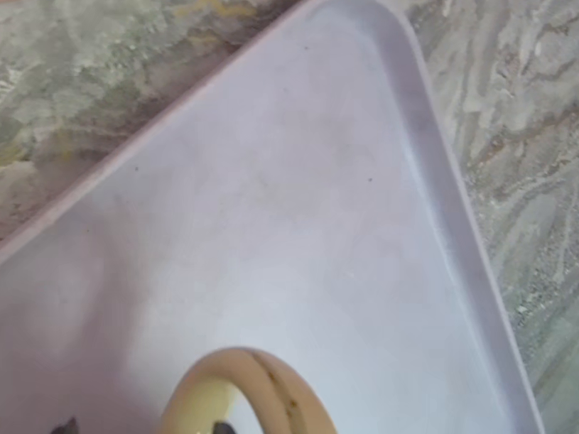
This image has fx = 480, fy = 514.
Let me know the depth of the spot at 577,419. 35.1cm.
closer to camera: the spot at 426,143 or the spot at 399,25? The spot at 399,25.
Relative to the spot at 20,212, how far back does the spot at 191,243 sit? 3.4cm.
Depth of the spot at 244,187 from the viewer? 16.0cm.
